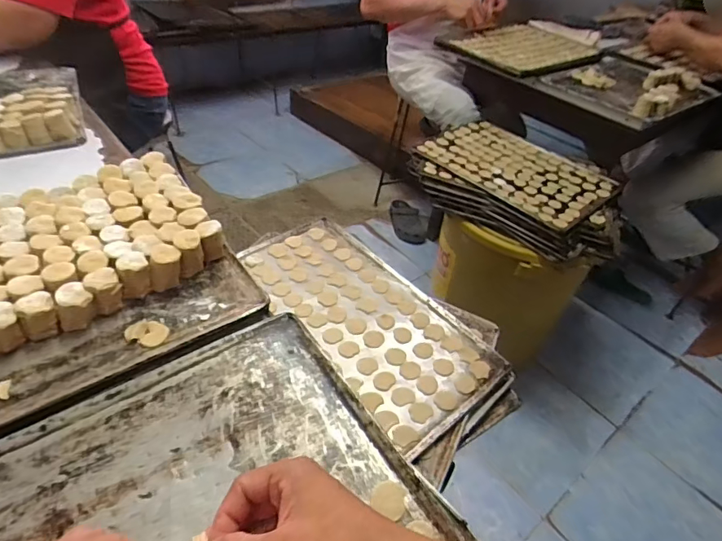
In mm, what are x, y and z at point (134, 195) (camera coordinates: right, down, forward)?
(-292, -96, 599)

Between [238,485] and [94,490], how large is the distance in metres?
0.14

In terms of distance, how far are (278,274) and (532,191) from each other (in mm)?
699

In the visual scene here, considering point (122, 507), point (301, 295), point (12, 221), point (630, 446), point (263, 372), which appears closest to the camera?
point (122, 507)

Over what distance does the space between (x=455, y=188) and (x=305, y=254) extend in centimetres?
48.5

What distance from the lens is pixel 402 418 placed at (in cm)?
62.4

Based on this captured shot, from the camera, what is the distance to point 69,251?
1.691ft

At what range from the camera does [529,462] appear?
1.32 m

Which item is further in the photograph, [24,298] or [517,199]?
[517,199]

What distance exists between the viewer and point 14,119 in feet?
2.51

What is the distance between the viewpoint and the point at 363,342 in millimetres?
717

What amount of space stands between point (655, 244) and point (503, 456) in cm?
116.9

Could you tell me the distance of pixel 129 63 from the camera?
1.25 metres

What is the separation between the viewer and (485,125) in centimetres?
141.6

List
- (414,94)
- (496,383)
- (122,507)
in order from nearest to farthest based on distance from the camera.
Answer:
(122,507) → (496,383) → (414,94)

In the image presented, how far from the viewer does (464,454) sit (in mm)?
1320

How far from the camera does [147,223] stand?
56.6cm

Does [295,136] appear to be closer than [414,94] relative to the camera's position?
No

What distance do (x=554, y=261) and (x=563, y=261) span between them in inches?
0.78

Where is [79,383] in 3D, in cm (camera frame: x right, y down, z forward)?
(-26.5, 10.6, 43.7)

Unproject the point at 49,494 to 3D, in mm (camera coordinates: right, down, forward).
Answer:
(-248, 178, 369)

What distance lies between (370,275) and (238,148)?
83.72 inches

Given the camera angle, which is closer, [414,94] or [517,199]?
[517,199]
